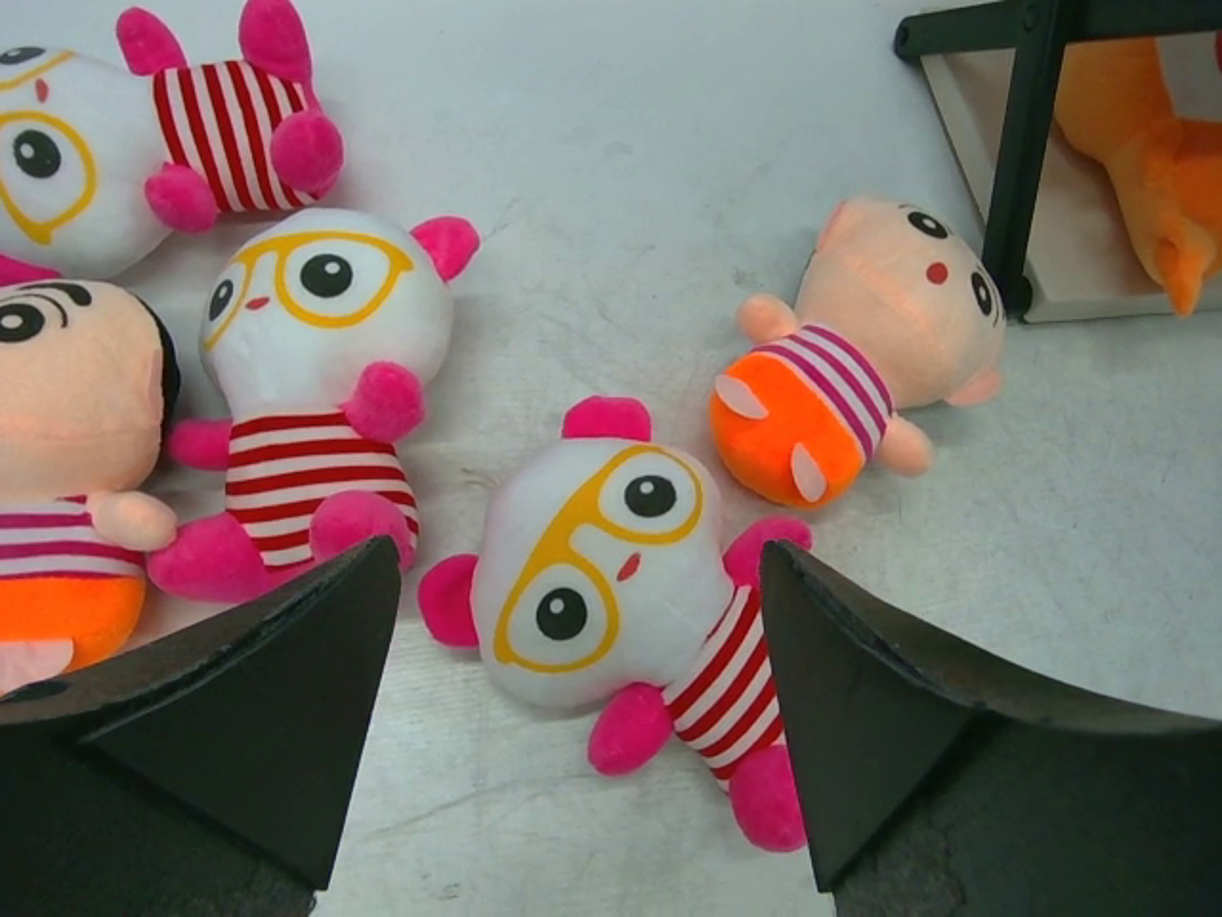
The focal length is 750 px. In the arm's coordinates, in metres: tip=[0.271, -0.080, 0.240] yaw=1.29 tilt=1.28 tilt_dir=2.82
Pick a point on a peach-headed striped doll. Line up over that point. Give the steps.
Peach-headed striped doll: pixel (898, 323)
Spot straight below the gripper: (547, 666)
Error right in the image ≈ 0.156 m
Error up in the image ≈ 0.155 m
Image right, in the arm's axes = (cos(yaw), sin(yaw)) = (cos(1.29), sin(1.29)) = (0.277, 0.961)
Image up, in the arm's axes = (-sin(yaw), cos(yaw)) = (-0.961, 0.277)
Move = error right × image right + error up × image up = 0.156 × (0.277, 0.961) + 0.155 × (-0.961, 0.277) = (-0.106, 0.193) m
New position = tip + move = (0.271, -0.080) + (-0.106, 0.193) = (0.165, 0.113) m
Length of the move = √((-0.106)² + 0.193²) = 0.220 m
Already lined up (within 0.02 m)? 0.220 ≥ 0.02, so no
